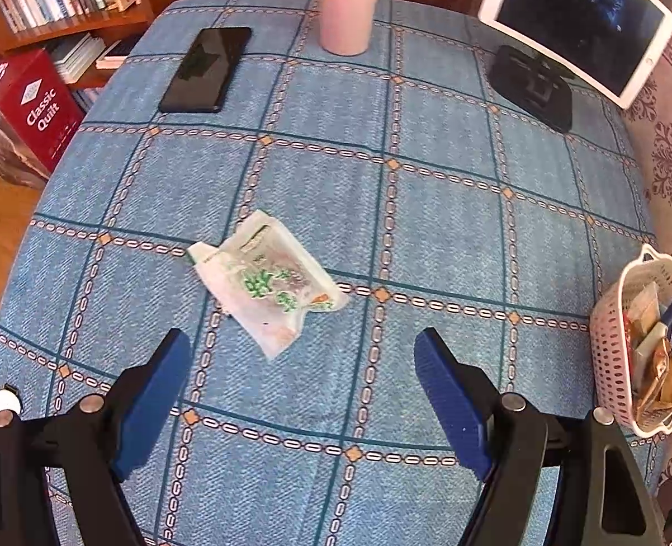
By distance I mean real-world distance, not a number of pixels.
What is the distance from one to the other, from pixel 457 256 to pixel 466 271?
16 mm

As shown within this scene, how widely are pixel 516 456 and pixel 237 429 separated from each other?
0.22 m

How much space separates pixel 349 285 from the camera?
27.5 cm

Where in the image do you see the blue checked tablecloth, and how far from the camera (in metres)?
(443, 224), 0.301 metres

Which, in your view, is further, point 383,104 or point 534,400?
point 383,104

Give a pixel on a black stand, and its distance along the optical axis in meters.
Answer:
(529, 89), 0.353 meters

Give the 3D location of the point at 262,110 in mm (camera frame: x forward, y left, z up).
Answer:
(323, 74, 168)

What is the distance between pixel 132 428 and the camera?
6.7cm

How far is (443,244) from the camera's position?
29.4 cm

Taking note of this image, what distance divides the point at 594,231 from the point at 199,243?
0.42m

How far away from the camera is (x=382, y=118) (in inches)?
13.08

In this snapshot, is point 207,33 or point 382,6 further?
point 382,6

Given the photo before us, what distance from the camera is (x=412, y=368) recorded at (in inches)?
10.21

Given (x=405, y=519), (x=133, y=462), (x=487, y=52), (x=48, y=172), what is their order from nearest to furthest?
(x=133, y=462) → (x=405, y=519) → (x=487, y=52) → (x=48, y=172)

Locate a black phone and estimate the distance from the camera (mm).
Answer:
(206,70), 329 mm

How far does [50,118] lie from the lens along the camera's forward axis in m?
0.80

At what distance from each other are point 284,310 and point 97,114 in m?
0.33

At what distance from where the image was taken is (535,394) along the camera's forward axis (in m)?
0.26

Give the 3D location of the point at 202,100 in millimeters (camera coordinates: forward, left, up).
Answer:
(315, 140, 183)

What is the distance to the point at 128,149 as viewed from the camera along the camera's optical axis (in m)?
0.29

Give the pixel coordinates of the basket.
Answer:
[608,342]
